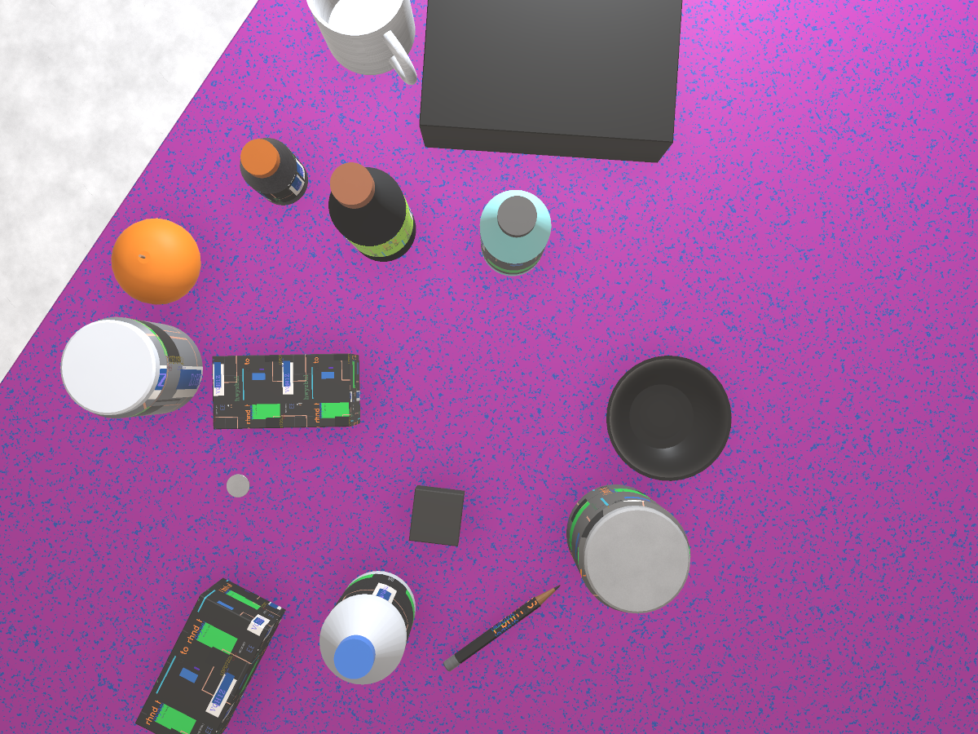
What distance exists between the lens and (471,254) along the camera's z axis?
0.986m

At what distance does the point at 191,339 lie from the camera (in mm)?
976

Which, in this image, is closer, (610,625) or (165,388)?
(165,388)

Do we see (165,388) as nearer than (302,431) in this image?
Yes

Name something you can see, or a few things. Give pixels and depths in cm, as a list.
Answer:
- pencil [497, 630]: 97.3 cm
- bottle [514, 232]: 80.9 cm

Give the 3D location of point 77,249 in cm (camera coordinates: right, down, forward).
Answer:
(-64.7, -18.4, 168.7)

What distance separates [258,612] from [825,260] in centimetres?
60.0

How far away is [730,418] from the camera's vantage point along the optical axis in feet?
3.081

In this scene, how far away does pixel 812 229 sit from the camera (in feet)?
3.236

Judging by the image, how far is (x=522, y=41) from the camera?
0.902 metres

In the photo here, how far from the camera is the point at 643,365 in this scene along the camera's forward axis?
94.9 centimetres

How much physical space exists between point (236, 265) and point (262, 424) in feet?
0.538

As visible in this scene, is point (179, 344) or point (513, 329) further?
point (513, 329)

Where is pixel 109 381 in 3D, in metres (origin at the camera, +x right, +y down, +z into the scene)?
(-0.301, 0.011, 0.850)

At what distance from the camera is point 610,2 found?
0.902 meters

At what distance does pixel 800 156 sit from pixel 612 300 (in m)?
0.218

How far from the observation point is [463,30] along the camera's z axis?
90.2cm

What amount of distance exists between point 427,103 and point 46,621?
0.581 meters
